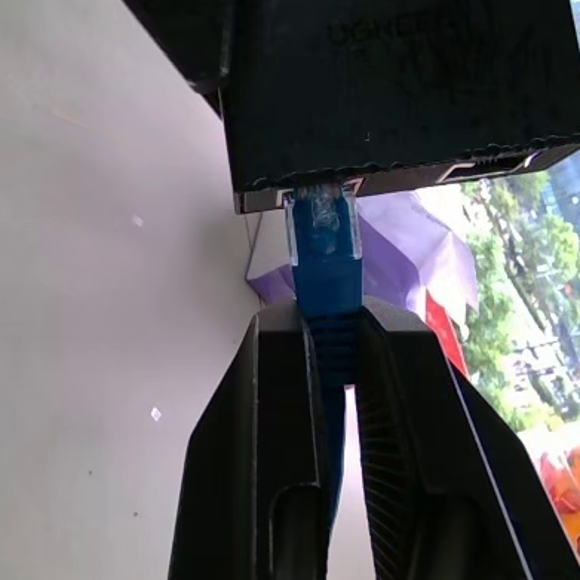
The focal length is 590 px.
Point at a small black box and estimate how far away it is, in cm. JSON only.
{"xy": [407, 58], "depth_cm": 7.7}
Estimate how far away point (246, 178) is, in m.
0.08
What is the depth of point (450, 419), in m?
0.07
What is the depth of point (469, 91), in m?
0.08
